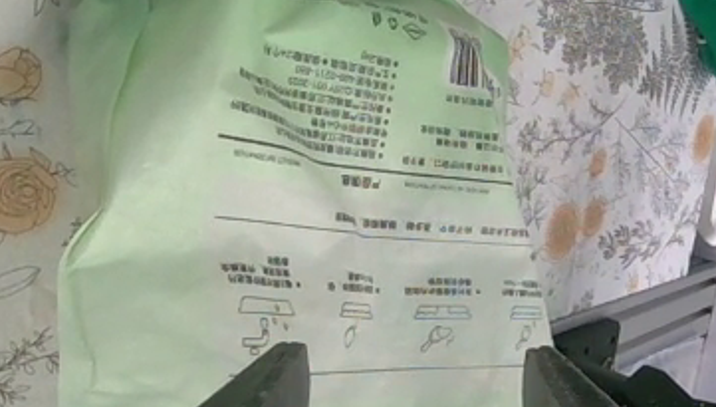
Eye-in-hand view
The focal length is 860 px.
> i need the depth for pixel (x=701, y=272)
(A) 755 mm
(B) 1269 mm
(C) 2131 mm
(A) 755 mm
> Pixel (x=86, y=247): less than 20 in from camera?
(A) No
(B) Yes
(B) Yes
